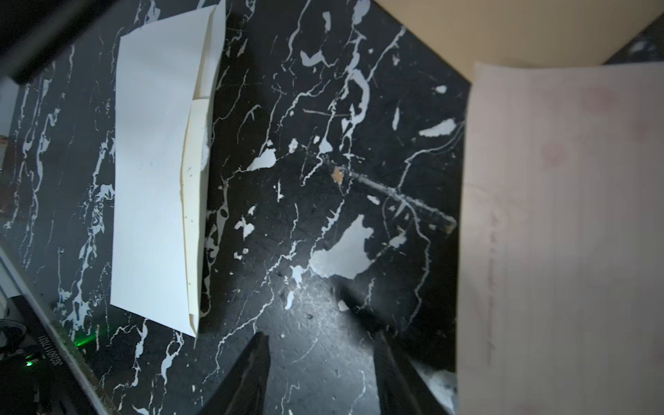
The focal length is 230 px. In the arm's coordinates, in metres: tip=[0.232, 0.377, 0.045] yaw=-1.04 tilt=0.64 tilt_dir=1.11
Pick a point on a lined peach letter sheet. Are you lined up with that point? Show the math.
Lined peach letter sheet: at (561, 320)
Going straight down, the gripper lands at: (346, 314)
Offset right in the picture ~ 0.085 m
Offset up in the picture ~ 0.013 m, after correcting for the viewing angle (in raw pixels, the point is below the landing spot)
Picture right, in the arm's axes = (cos(yaw), sin(yaw)) = (cos(-1.04), sin(-1.04)) = (0.506, -0.862)
Picture up, in the arm's axes = (-sin(yaw), cos(yaw)) = (0.862, 0.506)
Move = offset right * picture right + offset up * picture up = 0.085 * (0.506, -0.862) + 0.013 * (0.862, 0.506) = (0.054, -0.067) m
Goal = tip + move = (0.232, 0.377) + (0.054, -0.067) = (0.286, 0.310) m
Length of the move = sqrt(0.054**2 + (-0.067)**2) = 0.086 m
Lined up (within 0.02 m)? 0.086 >= 0.02, so no
